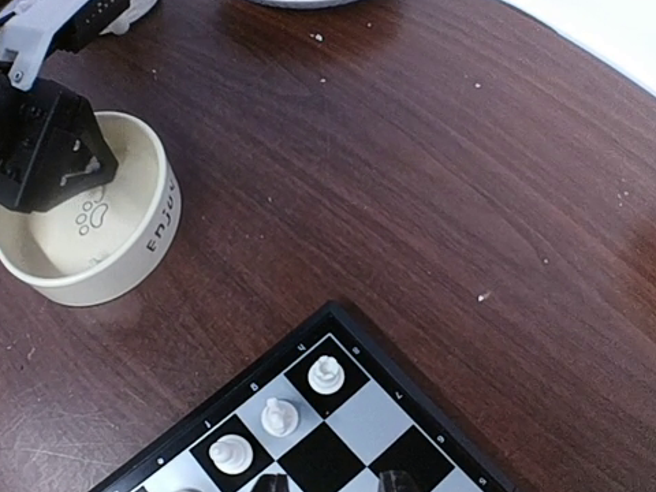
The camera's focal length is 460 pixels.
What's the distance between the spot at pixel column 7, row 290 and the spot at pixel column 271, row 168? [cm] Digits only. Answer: 20.4
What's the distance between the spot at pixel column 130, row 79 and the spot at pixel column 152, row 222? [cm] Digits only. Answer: 17.4
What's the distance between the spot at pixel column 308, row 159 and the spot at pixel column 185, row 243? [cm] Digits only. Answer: 9.9
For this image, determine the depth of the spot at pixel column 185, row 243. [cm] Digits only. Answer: 28.1
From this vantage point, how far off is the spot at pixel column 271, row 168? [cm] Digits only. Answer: 30.6
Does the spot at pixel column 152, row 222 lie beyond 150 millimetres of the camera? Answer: yes
